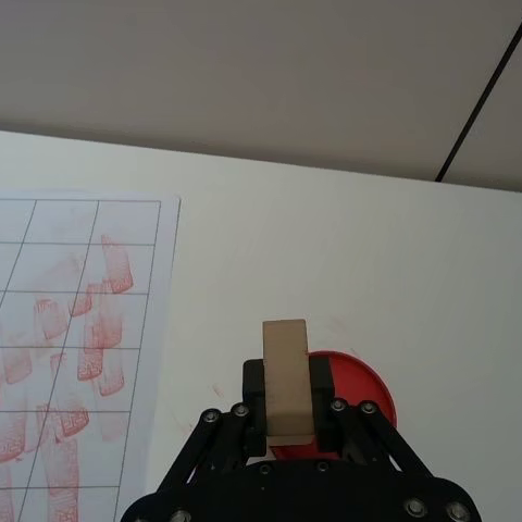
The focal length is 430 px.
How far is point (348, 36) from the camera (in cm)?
22.4
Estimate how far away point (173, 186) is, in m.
0.280
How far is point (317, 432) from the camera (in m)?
0.154
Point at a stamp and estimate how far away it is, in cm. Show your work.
Pixel: (287, 374)
Edge pixels: (282, 319), (291, 444)
Apparent span = sqrt((291 - 282)^2 + (444 - 319)^2) = 125 px
Physical span ≈ 4.7 cm
Distance from the camera = focal length * physical span / apparent span = 430 * 4.7 / 125 = 16.2 cm
